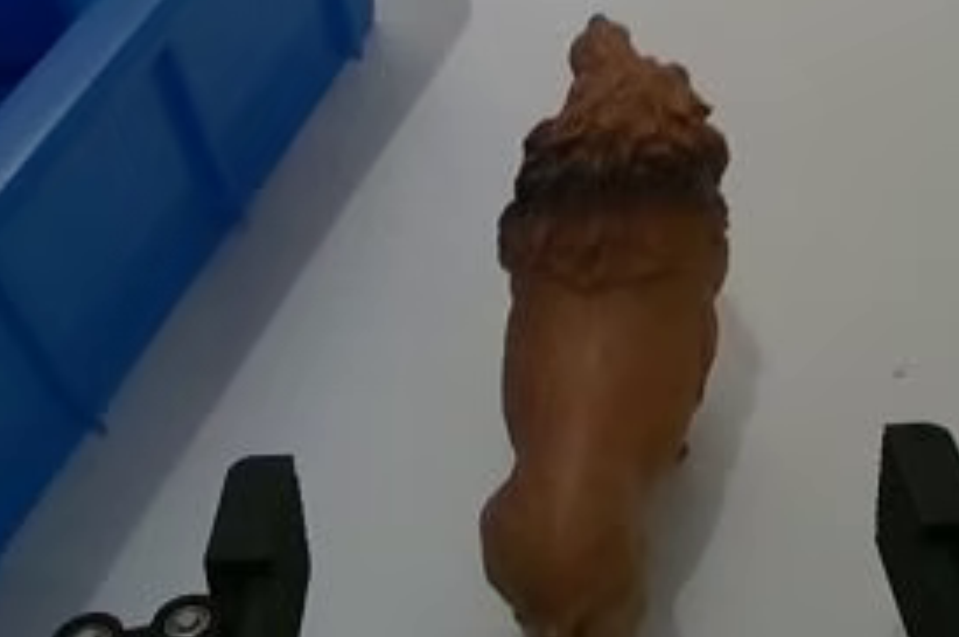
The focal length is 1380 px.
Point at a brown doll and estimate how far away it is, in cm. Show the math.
Location: (614, 222)
Edge pixels: (506, 392), (698, 404)
Size in pixels = √((698 - 506)² + (404 - 392)²) = 192 px
Actual size ≈ 2.8 cm
Distance from the camera = focal length × actual size / size in pixels = 1380 × 2.8 / 192 = 20.1 cm
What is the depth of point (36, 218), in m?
0.199
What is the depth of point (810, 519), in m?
0.226
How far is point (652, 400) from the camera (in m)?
0.191
